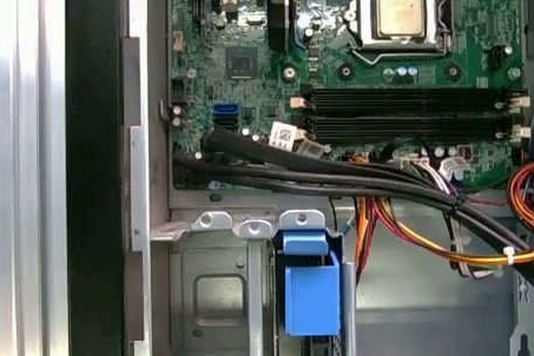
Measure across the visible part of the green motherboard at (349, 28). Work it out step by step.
Physical size ≈ 24.5 cm
Edge pixels: (170, 31), (522, 27)
Size in pixels = √((522 − 170)² + (31 − 27)²) = 352 px
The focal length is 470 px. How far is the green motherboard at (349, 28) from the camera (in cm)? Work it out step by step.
Depth = focal length × physical size ÷ size in pixels = 470 × 24.5 ÷ 352 = 32.7 cm
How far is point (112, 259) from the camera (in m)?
0.158
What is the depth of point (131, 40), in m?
0.164
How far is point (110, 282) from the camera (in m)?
0.158
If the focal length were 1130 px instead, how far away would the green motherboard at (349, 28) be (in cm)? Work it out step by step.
Depth = focal length × physical size ÷ size in pixels = 1130 × 24.5 ÷ 352 = 78.7 cm
